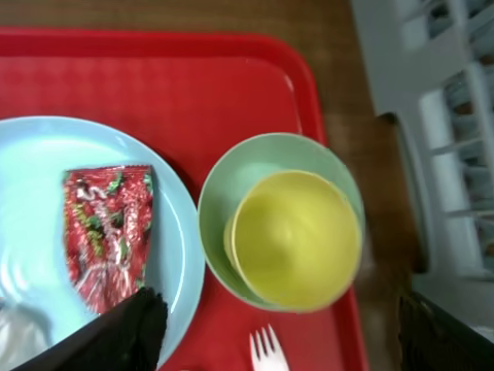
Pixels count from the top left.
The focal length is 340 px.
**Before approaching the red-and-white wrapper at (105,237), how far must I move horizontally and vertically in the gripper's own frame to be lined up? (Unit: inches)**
left: 4.5 in; down: 2.2 in

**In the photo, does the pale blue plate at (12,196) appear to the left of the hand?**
yes

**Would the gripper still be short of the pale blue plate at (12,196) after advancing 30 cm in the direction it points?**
no

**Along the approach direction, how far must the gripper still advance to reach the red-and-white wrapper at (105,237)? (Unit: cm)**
about 11.2 cm

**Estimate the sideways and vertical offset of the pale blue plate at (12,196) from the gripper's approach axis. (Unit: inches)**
left: 6.8 in; down: 1.1 in

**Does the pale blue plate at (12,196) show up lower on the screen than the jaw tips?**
no

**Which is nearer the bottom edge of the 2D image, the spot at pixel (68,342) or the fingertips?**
the spot at pixel (68,342)

